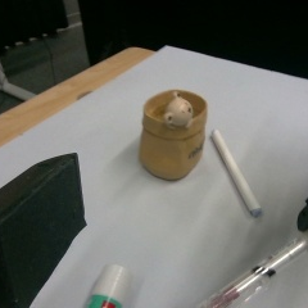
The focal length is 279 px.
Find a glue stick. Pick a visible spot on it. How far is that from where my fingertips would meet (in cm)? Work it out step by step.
Where the fingertips would meet: pixel (217, 170), depth ≈ 11.2 cm
Glue stick: pixel (108, 289), depth ≈ 20.7 cm
Forward = object depth - fingertip depth = 20.7 - 11.2 = 9.5 cm
Right of the fingertips ≈ -7.3 cm
Down from the fingertips ≈ 9.5 cm
Straight-line distance = √(forward² + right² + down²) = √(9.5² + (-7.3)² + 9.5²) = 15.3 cm
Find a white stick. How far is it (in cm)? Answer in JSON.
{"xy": [235, 173], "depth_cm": 33.2}
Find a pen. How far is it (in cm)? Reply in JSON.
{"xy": [261, 272], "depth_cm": 18.0}
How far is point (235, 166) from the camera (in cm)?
34.1
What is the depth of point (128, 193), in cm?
31.2
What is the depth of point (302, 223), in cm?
19.5
